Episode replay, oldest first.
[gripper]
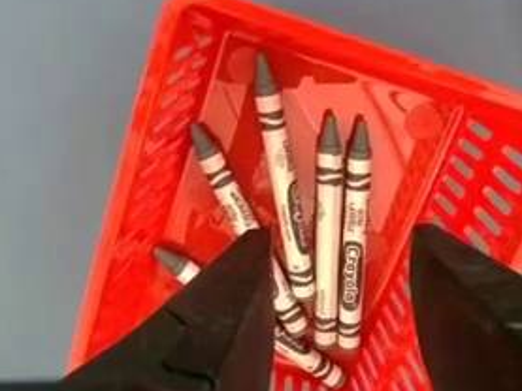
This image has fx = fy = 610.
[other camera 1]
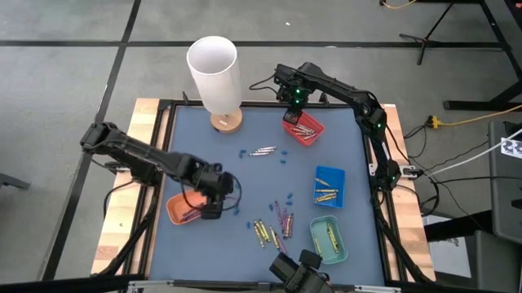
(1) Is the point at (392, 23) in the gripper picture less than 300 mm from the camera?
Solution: yes
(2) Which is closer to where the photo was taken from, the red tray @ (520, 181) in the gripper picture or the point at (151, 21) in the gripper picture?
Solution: the red tray @ (520, 181) in the gripper picture
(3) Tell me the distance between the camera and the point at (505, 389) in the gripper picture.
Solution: 70 mm
